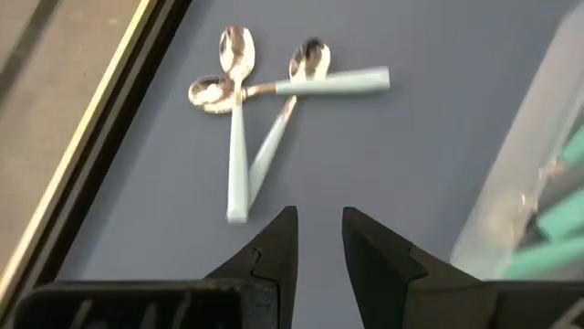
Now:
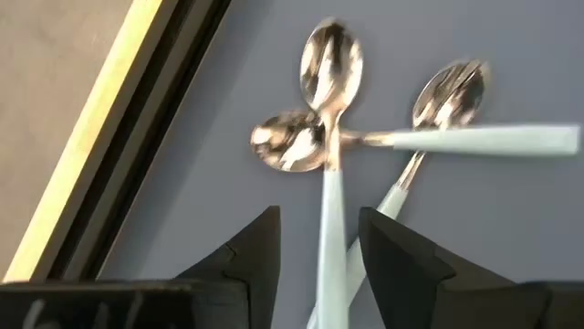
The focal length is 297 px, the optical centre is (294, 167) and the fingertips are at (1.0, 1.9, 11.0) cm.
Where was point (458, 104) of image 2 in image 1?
[315, 63]
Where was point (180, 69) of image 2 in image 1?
[152, 50]
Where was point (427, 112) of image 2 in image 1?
[297, 70]
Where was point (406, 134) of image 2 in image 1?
[284, 84]
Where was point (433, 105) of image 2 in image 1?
[300, 65]
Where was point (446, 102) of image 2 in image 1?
[307, 63]
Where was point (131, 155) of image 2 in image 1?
[120, 105]
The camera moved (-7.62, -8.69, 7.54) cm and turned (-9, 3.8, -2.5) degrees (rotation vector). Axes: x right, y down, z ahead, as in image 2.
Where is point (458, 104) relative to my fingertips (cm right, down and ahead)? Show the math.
In image 1: (315, 63)
Lens distortion: small
Without the rotation = (315, 63) rotated by (9, -3.8, 2.5) degrees = (302, 8)
Shift in x = 302 - 458 = -156 px
Pixels from centre = 302 - 294 = 8 px
Depth = (focal length × move right - pixels from centre × move ahead) / shift = (297 × (-7.62) - 8 × 7.54) / (-156) = (-2263.14 - 60.32) / (-156) = -2323.46 / (-156) = 14.9 cm
Right of the camera = (x - centre x) × depth / focal length = (458 - 294) × 14.9 / 297 = 8.2 cm
Down from the camera = (y - centre y) × depth / focal length = (104 - 167) × 14.9 / 297 = -3.2 cm
Offset = (right, down, depth) - fingertips = (8.2, -3.2, 14.9) - (1.0, 1.9, 11.0) = (7.2, -5.1, 3.9) cm
Between the fingers? no
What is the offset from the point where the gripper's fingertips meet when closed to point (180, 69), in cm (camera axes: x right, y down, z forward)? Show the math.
In image 1: (152, 50)
Lens distortion: small
Without the rotation = (152, 50) rotated by (9, -3.8, 2.5) degrees = (121, -21)
Shift in y = -21 - 69 = -90 px
Pixels from centre = -21 - 167 = -188 px
Depth = (focal length × move down - pixels from centre × move ahead) / shift = (297 × (-8.69) - (-188) × 7.54) / (-90) = (-2580.93 - (-1417.52)) / (-90) = -1163.41 / (-90) = 12.9 cm
Right of the camera = (x - centre x) × depth / focal length = (180 - 294) × 12.9 / 297 = -5.0 cm
Down from the camera = (y - centre y) × depth / focal length = (69 - 167) × 12.9 / 297 = -4.3 cm
Offset = (right, down, depth) - fingertips = (-5.0, -4.3, 12.9) - (1.0, 1.9, 11.0) = (-6.0, -6.2, 1.9) cm
Between the fingers? no
